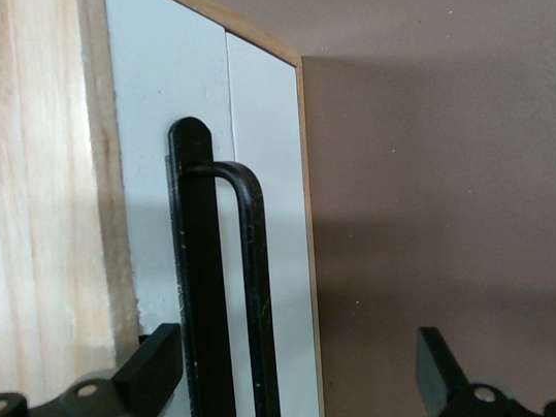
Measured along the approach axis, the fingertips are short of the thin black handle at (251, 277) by 8 mm.
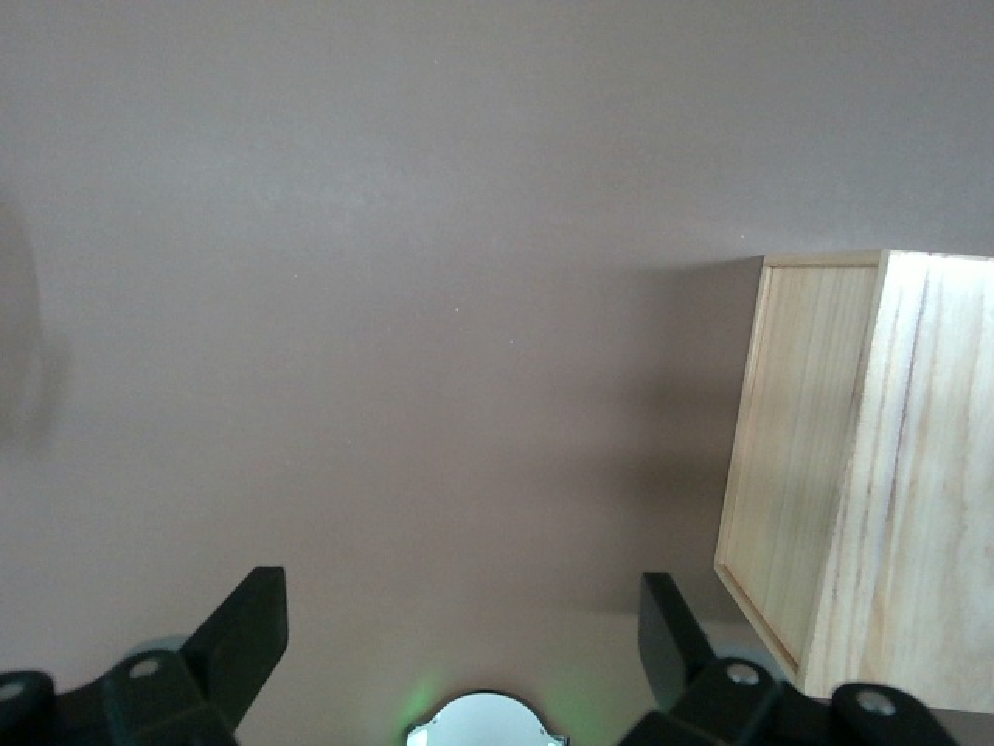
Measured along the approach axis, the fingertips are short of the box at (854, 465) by 267 mm.
